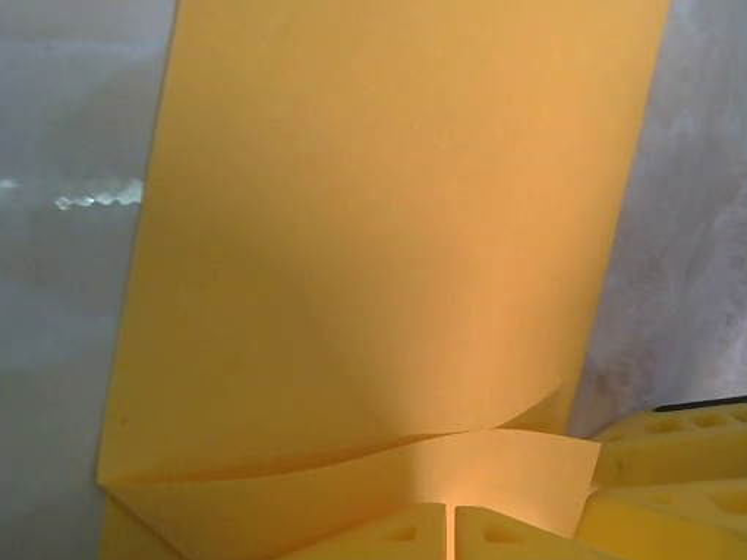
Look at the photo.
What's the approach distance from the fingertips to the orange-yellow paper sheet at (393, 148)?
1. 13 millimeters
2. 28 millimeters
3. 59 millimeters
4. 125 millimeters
1
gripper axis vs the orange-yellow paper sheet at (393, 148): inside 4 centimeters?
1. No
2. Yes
1
